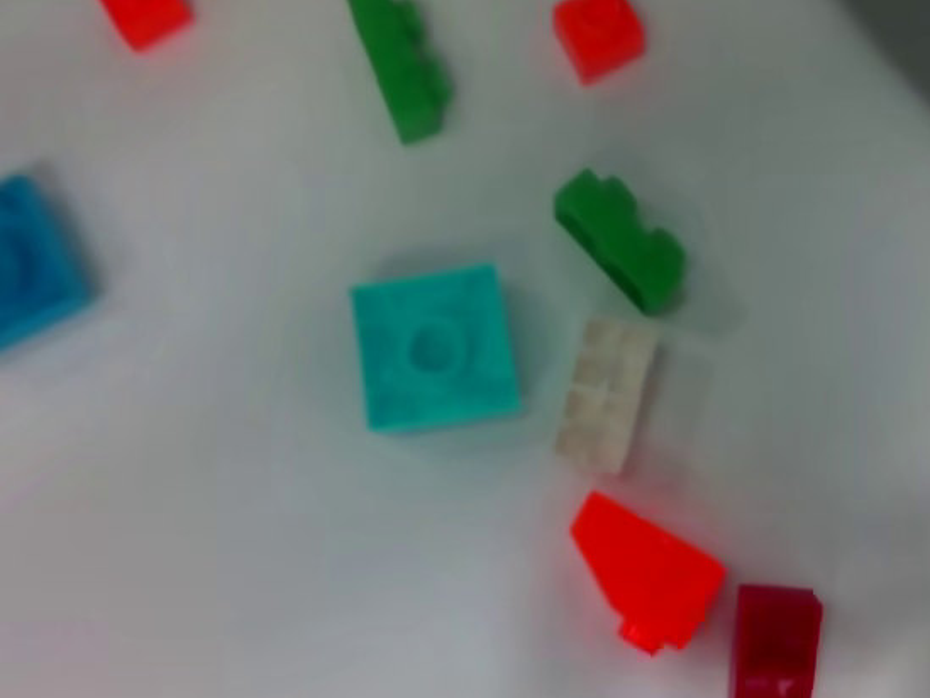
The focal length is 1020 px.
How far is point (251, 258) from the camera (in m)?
0.231
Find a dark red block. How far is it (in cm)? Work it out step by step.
Location: (775, 683)
Edges: (734, 683), (814, 687)
Span in the image = sqrt((814 - 734)**2 + (687 - 683)**2) = 80 px
Physical span ~ 1.6 cm
Distance from the camera = focal length * physical span / span in the image = 1020 * 1.6 / 80 = 20.4 cm
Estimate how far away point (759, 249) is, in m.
0.230
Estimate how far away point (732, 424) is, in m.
0.224
